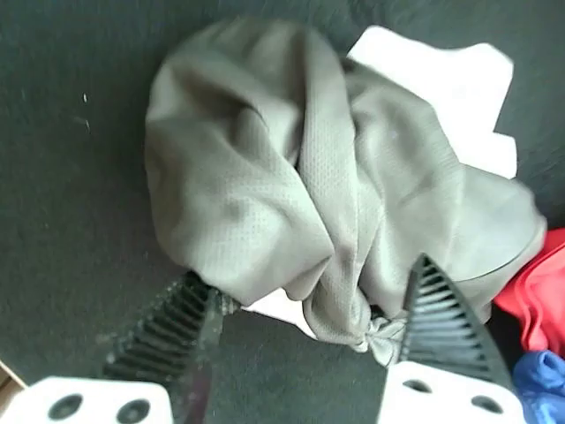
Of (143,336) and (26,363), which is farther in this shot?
(26,363)

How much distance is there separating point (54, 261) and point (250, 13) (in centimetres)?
17.9

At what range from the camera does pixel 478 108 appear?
0.217 m

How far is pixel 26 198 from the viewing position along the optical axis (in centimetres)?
22.9

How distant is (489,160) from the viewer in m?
0.221

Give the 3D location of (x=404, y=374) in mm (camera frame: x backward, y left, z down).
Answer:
(-78, -25, 32)

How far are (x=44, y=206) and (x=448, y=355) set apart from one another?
0.222 meters

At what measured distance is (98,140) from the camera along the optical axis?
22.3 cm

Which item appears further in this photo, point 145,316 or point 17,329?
point 17,329

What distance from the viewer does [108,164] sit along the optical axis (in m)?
0.226

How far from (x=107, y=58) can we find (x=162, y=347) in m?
0.179

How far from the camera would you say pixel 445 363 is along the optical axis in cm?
8.6

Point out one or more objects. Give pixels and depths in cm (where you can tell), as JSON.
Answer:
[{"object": "grey shirt", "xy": [265, 176]}, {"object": "white shirt", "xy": [440, 79], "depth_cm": 21.4}]

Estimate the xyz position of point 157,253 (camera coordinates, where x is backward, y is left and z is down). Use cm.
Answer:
(-23.6, 6.7, 2.7)

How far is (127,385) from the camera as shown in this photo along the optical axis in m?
0.075

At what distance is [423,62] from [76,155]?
19.5 cm

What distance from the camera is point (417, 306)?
0.100 meters
